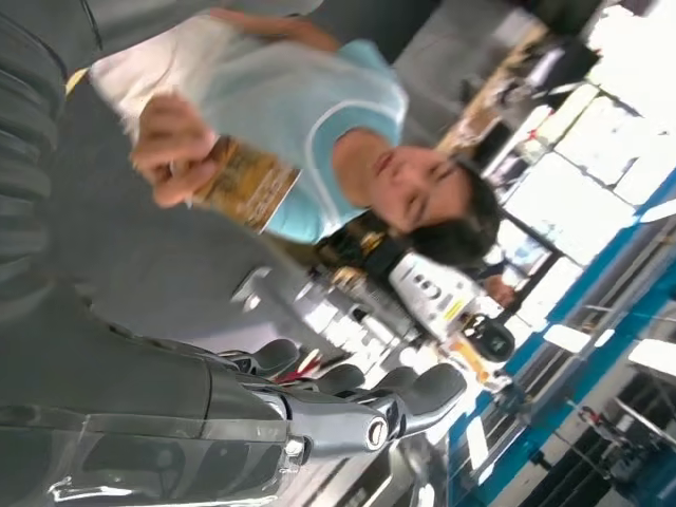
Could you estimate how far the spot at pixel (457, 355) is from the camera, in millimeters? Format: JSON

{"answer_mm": 1893}

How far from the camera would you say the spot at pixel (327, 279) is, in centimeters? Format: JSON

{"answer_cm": 201.3}

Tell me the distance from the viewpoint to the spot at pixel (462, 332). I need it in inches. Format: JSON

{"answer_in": 73.9}

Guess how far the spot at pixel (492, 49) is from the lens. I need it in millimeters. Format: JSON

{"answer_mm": 2467}

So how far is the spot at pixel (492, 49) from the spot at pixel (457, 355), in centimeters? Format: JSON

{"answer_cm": 168.8}

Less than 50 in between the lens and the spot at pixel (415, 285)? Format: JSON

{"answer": false}

